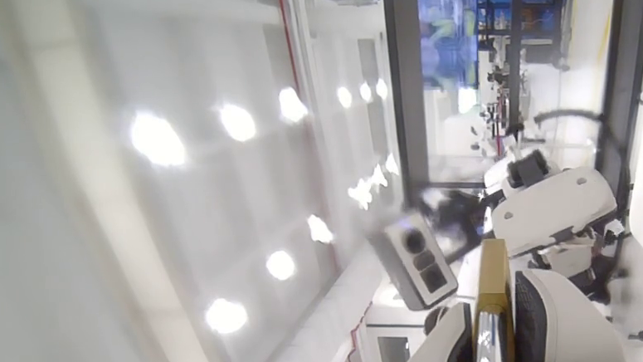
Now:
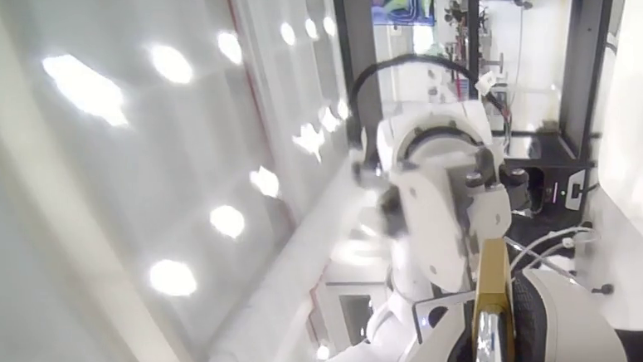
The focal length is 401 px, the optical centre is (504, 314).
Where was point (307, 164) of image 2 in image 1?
[355, 213]
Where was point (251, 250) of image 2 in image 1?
[299, 292]
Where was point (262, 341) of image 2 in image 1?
out of view
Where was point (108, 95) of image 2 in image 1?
[178, 149]
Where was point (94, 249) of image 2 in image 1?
[158, 286]
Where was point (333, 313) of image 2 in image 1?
[372, 354]
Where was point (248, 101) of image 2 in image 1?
[305, 156]
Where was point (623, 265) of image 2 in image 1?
out of view
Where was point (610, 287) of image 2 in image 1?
out of view
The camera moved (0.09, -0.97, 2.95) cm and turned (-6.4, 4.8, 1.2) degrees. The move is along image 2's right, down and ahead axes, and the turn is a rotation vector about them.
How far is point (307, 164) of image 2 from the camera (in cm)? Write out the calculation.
Same point in image 1: (355, 213)
Lens distortion: small
With the camera's turn undone = (355, 213) rotated by (6.4, -4.8, -1.2) degrees = (306, 163)
Disparity in x = 306 - 307 = -1 px, too small to triangulate
Depth ≈ 502.4 cm
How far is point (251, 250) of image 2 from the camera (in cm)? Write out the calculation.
Same point in image 1: (299, 292)
Lens distortion: small
With the camera's turn undone = (299, 292) rotated by (6.4, -4.8, -1.2) degrees = (251, 249)
Disparity in y = 249 - 250 = -1 px, too small to triangulate
Depth ≈ 453.7 cm
